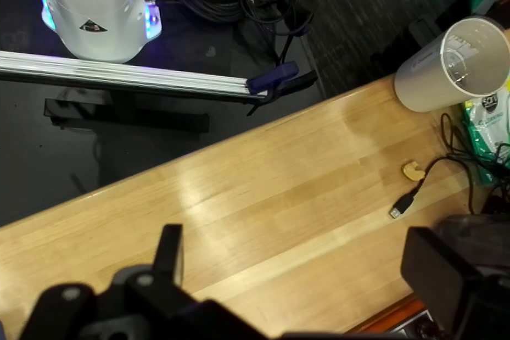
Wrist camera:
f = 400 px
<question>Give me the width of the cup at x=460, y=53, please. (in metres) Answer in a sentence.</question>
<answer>To fit around the cup at x=460, y=53, the fingers should spread 0.094 metres.</answer>
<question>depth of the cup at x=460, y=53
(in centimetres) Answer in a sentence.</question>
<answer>Relative to the camera, the cup at x=460, y=53 sits at a depth of 56.3 centimetres.</answer>
